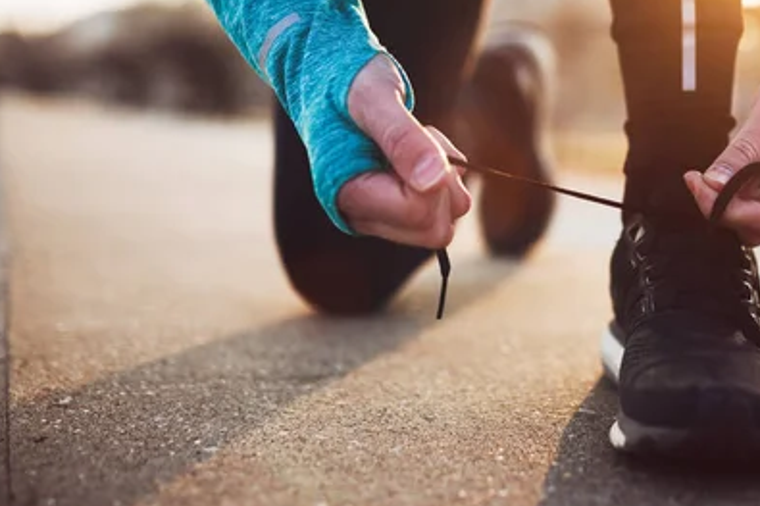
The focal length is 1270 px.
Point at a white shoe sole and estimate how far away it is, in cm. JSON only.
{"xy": [707, 441], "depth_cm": 62.3}
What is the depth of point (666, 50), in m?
0.757
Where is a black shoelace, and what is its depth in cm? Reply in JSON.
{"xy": [749, 293], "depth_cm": 71.1}
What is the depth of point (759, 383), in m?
0.636
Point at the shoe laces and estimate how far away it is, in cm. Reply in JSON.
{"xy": [728, 278], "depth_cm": 70.9}
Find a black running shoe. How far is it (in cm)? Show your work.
Location: (701, 349)
Edge pixels: (641, 216), (751, 466)
Size in the image = √((751 − 641)² + (466 − 216)²) = 273 px
Physical size ≈ 14.4 cm
Depth = focal length × physical size ÷ size in the image = 1270 × 14.4 ÷ 273 = 67.0 cm
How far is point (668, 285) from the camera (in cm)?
71.1
